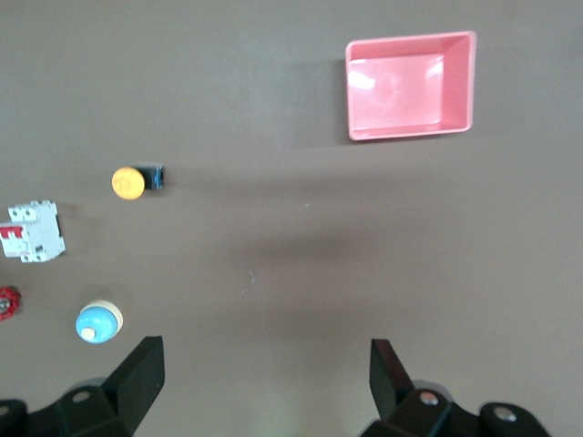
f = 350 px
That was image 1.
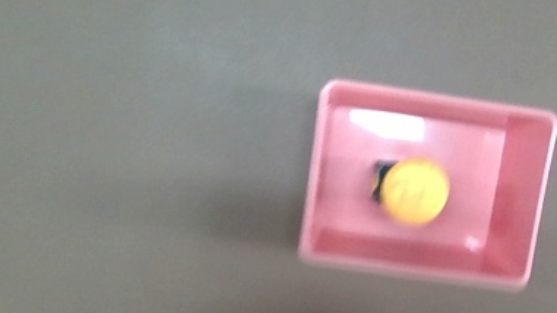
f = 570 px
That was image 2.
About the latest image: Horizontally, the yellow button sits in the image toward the right.
